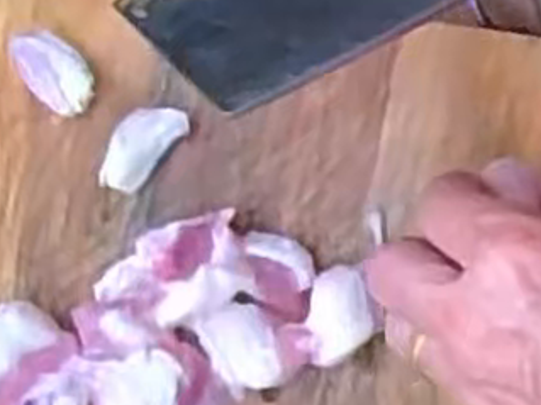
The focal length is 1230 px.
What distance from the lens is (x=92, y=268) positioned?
0.419 metres

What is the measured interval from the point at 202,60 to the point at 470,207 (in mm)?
82

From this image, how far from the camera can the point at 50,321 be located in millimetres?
402

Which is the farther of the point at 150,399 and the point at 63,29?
the point at 63,29

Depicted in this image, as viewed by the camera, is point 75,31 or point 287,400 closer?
point 287,400

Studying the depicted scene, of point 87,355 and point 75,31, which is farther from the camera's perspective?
point 75,31

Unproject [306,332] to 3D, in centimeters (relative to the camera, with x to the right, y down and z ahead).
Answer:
(1.1, 4.2, 39.5)

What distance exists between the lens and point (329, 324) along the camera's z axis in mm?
395

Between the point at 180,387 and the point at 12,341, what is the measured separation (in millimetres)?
57

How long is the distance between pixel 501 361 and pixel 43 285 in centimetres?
17.3

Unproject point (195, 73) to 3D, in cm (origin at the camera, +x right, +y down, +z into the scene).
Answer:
(-1.9, -3.4, 32.3)

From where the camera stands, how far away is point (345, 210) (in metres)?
0.413

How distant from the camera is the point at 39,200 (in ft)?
1.400

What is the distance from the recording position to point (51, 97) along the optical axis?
426mm

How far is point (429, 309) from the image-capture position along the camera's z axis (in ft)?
1.091

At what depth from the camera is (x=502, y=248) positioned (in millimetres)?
312

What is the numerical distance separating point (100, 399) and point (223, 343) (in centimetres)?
4.3

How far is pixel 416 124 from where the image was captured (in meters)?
0.418

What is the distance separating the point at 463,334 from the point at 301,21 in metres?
0.095

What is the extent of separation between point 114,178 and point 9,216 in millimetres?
40

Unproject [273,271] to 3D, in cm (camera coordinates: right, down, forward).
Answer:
(0.1, 2.3, 39.9)
